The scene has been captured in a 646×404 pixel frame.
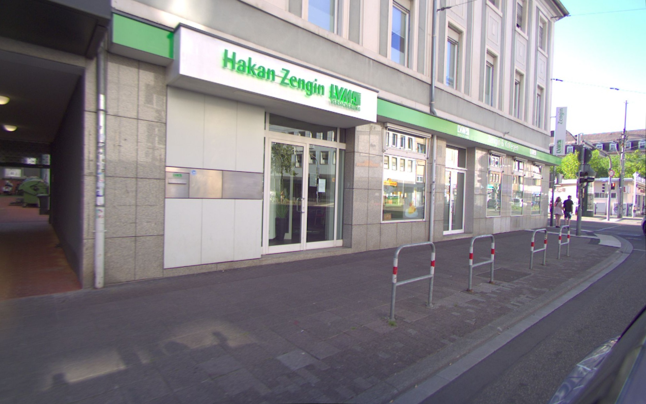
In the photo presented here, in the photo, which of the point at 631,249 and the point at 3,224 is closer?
the point at 631,249

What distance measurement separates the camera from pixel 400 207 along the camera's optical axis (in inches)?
432

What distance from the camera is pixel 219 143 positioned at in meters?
5.94

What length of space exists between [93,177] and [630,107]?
4299cm

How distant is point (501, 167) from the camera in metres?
13.7

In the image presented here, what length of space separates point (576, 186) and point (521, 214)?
33.9 m

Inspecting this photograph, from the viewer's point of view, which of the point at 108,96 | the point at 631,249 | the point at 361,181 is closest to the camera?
the point at 108,96

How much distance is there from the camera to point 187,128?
5596 millimetres

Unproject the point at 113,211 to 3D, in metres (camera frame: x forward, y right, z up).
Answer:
(4.93, -3.03, -0.19)

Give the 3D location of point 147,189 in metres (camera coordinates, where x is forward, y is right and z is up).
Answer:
(5.21, -2.67, 0.13)

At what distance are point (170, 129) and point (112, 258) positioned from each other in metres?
2.08

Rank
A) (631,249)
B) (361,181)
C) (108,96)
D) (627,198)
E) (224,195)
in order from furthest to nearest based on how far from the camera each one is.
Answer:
(627,198)
(631,249)
(361,181)
(224,195)
(108,96)

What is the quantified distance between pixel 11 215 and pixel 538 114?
2545 centimetres

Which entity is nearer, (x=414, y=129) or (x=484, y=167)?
(x=414, y=129)

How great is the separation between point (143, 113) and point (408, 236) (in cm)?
737

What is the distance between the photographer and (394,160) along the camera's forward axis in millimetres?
11210

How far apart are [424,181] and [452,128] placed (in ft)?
5.90

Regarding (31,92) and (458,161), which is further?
(458,161)

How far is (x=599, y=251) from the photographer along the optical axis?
9.53 m

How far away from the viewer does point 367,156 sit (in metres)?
8.41

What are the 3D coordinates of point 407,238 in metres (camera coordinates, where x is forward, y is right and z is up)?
(9.59, 2.54, -1.12)

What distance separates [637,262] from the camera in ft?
26.4

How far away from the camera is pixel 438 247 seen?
9172 mm
